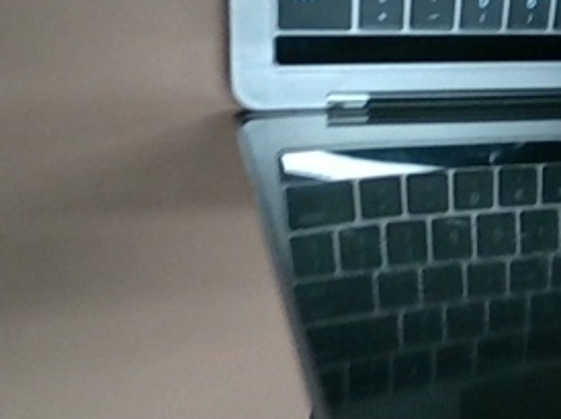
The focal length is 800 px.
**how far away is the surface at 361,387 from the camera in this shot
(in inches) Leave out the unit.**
5.1

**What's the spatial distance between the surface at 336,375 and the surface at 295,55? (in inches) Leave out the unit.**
6.5

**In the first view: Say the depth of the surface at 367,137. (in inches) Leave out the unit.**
10.3

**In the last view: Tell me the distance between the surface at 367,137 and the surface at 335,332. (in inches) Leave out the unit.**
4.9

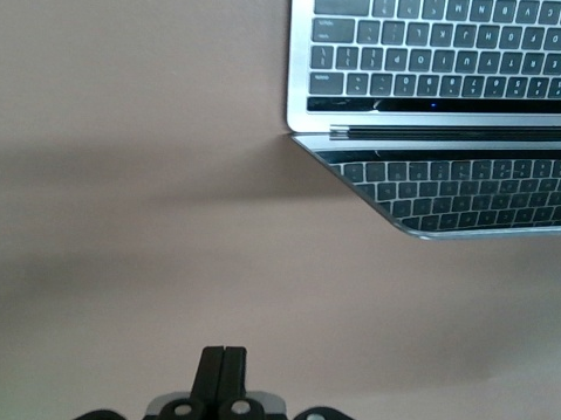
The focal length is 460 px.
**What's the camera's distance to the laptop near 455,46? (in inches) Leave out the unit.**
13.5

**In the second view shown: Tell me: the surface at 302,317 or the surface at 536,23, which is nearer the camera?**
surface at 536,23

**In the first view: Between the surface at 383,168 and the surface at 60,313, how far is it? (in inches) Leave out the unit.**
5.9

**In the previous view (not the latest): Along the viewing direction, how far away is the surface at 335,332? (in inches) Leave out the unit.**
5.8

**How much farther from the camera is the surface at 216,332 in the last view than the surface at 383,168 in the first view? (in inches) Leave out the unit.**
6.6

